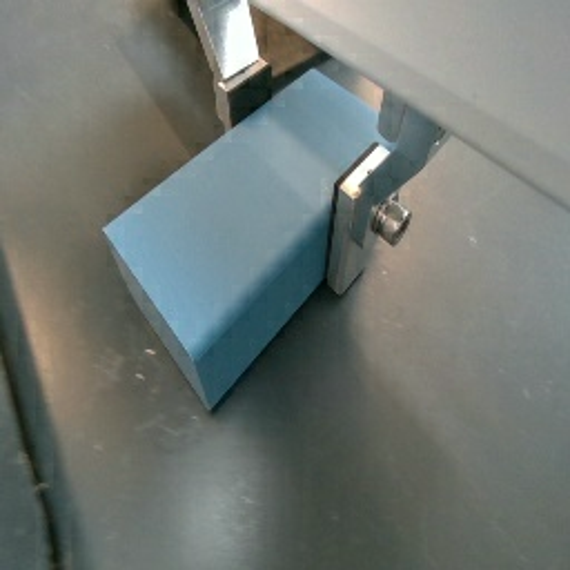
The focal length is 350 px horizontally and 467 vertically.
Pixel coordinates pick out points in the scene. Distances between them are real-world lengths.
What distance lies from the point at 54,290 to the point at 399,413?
0.445ft

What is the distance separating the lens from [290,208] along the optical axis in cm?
12.1

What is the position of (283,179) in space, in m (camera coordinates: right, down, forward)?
(0.002, -0.029, 0.128)

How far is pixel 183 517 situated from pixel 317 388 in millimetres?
52

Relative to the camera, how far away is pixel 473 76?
0.197ft

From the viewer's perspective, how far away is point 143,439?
0.113m

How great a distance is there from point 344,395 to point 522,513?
0.194 feet

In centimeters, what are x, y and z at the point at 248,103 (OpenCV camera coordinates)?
(-1.3, -5.9, 15.1)

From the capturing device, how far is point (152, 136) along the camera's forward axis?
17.7 cm

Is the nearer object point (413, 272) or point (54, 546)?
point (54, 546)

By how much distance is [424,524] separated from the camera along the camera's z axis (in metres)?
0.104

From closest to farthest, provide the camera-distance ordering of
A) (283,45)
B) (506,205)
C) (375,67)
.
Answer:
(375,67)
(506,205)
(283,45)

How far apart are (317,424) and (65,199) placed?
135 millimetres

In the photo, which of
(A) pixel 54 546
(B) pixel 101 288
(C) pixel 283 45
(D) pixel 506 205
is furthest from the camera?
(C) pixel 283 45

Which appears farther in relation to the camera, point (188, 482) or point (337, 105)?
point (337, 105)

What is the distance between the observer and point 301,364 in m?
0.126

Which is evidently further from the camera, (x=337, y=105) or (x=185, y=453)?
(x=337, y=105)

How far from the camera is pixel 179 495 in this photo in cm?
10.6

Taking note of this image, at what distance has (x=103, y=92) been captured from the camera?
193 millimetres

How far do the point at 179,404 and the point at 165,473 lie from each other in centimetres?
1.7

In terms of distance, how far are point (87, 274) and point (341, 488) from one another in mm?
115

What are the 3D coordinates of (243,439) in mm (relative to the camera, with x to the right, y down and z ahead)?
(-11, 38, 114)

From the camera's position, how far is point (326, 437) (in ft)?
0.376
